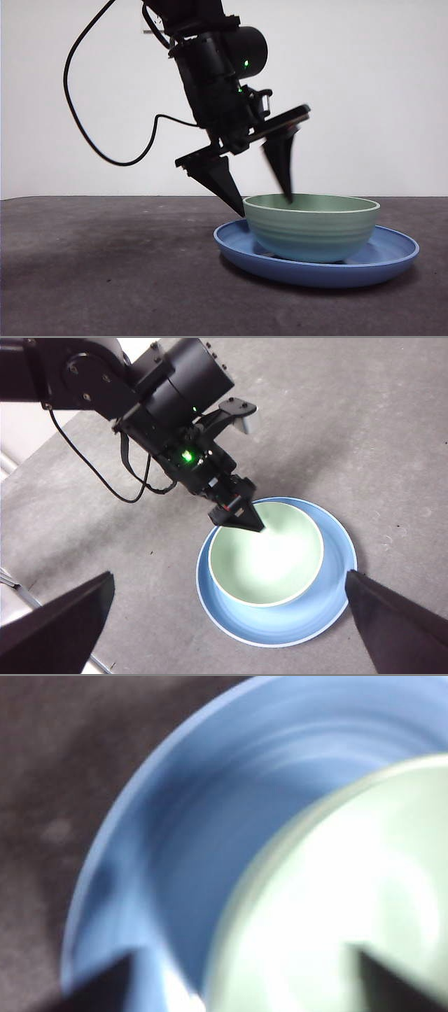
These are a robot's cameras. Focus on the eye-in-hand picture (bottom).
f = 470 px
Q1. In which direction and by how much should the end effector translate sideways to align with the bowl near (425, 906)?
[A] 67 mm to the right [B] 67 mm to the left
A1. [A] 67 mm to the right

Q2. Robot, how far forward along the gripper's axis is the bowl near (425, 906) from your fingertips?
[A] 106 mm [B] 28 mm [C] 54 mm [D] 14 mm
A2. [C] 54 mm

